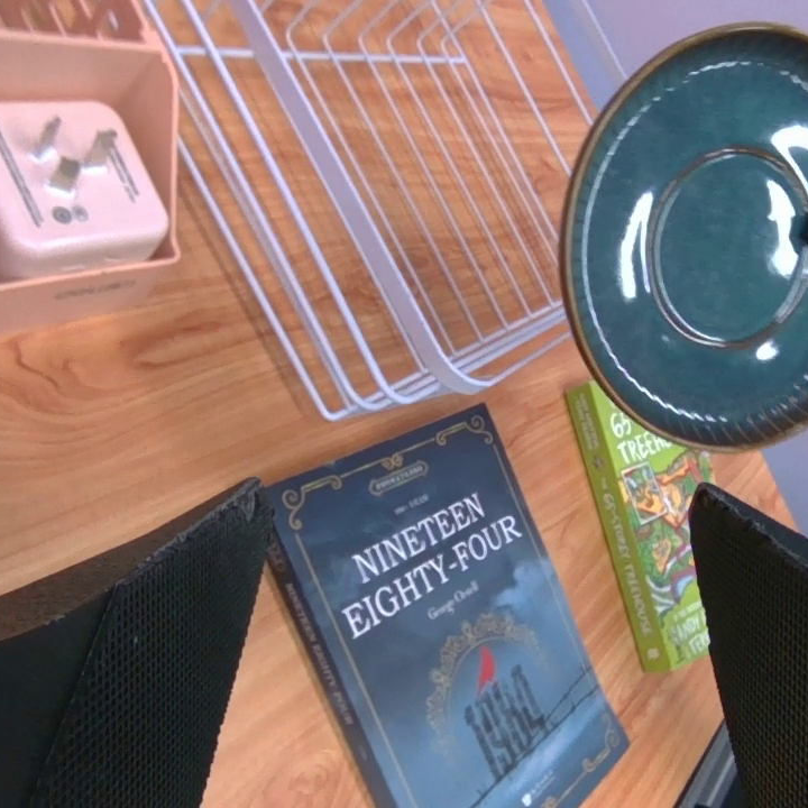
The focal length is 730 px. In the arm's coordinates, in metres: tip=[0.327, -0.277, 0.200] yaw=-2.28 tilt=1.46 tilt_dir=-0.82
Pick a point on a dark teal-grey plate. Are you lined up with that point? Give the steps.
Dark teal-grey plate: pixel (732, 323)
Spot straight below the gripper: (138, 653)
Error right in the image ≈ 0.110 m
Error up in the image ≈ 0.098 m
Image right, in the arm's axes = (cos(yaw), sin(yaw)) = (cos(-2.28), sin(-2.28)) = (-0.651, -0.759)
Image up, in the arm's axes = (-sin(yaw), cos(yaw)) = (0.759, -0.651)
Move = error right · image right + error up · image up = 0.110 · (-0.651, -0.759) + 0.098 · (0.759, -0.651) = (0.003, -0.147) m
Goal = tip + move = (0.327, -0.277) + (0.003, -0.147) = (0.330, -0.424) m
Length of the move = √(0.003² + (-0.147)²) = 0.147 m
Lined up (within 0.02 m)? 0.147 ≥ 0.02, so no
